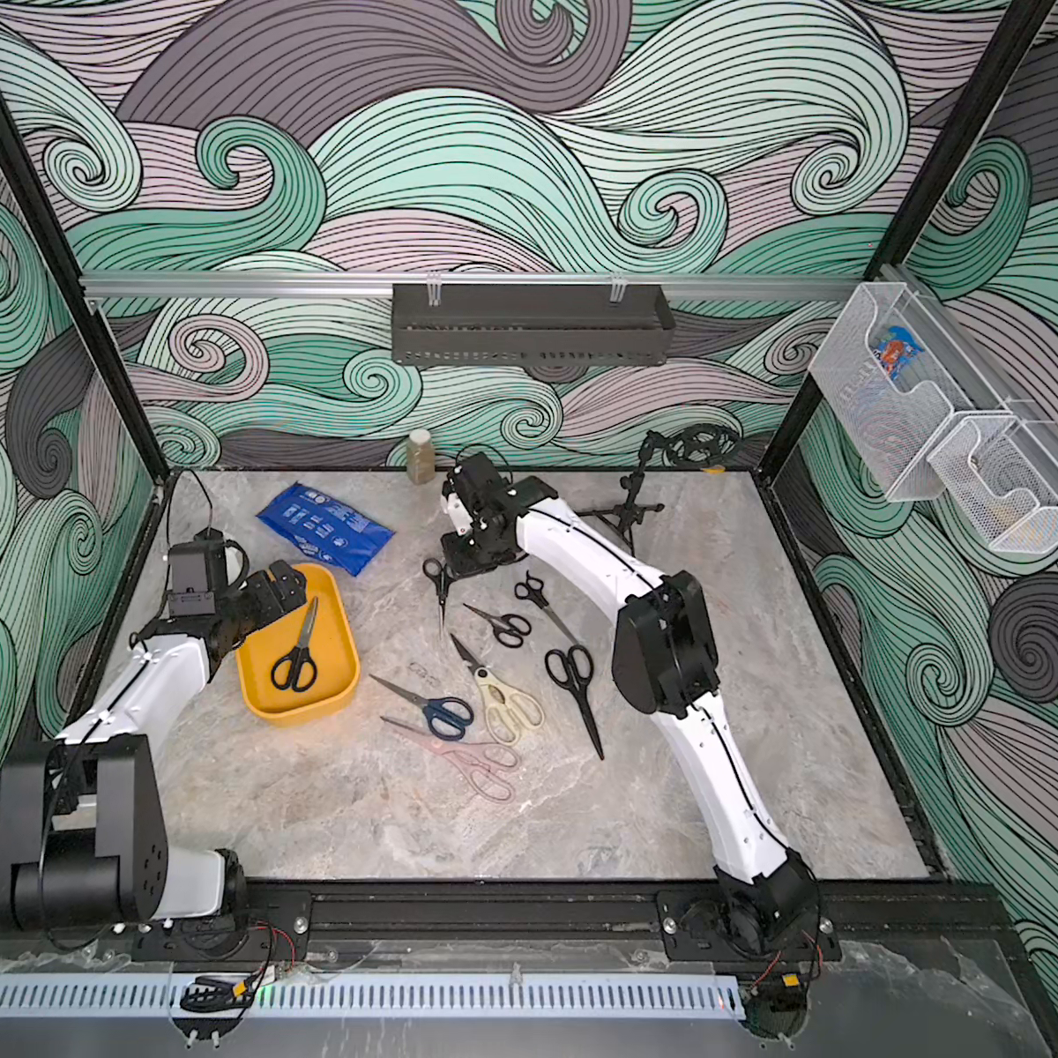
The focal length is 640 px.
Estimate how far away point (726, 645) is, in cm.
99.9
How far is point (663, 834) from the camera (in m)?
0.82
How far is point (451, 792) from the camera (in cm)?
85.1
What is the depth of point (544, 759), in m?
0.88
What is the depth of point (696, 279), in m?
0.97
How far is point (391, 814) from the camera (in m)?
0.83
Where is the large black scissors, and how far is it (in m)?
(571, 669), 0.968 m
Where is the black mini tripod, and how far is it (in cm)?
(699, 447), 93.2 cm
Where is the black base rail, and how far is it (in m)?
(893, 922), 0.759 m
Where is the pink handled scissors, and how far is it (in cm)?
(486, 764), 87.1 cm
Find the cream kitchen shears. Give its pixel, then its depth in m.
(506, 708), 0.920 m
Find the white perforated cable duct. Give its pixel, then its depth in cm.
(3, 995), 70.6 cm
